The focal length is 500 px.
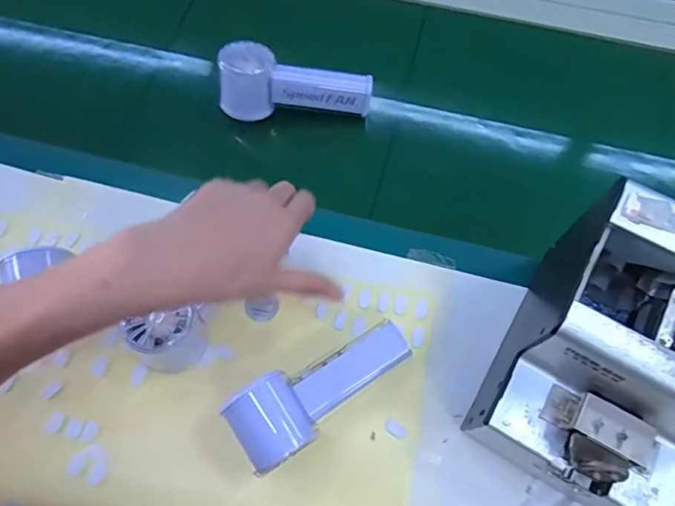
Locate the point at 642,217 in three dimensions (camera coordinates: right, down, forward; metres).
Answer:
(0.191, -0.022, 0.311)

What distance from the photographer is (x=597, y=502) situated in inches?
14.14

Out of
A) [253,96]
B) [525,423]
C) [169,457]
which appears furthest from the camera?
[253,96]

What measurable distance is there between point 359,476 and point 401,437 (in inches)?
1.78

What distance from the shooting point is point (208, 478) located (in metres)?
0.392

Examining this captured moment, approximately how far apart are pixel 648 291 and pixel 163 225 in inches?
13.16

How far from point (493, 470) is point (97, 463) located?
1.021ft

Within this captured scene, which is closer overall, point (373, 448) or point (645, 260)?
point (645, 260)

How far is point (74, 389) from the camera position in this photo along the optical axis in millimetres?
411

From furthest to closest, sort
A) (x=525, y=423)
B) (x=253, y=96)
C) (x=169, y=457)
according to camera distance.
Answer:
(x=253, y=96) > (x=169, y=457) > (x=525, y=423)

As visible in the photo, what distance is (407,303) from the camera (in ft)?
1.436

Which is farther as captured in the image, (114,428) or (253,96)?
(253,96)

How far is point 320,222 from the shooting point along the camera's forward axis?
1.627 feet

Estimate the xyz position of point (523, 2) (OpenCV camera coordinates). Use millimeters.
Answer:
(243, -327, 647)

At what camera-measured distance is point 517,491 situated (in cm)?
38.5

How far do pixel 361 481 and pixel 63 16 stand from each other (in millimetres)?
907

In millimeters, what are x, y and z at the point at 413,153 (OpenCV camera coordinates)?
(78, -103, 512)

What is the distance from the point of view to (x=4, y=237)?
46.5 centimetres

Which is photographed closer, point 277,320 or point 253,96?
point 277,320

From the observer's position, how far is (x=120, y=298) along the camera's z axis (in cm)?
27.9

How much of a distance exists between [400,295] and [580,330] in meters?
0.175

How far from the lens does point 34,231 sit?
0.462 m

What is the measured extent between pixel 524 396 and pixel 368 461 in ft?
0.450
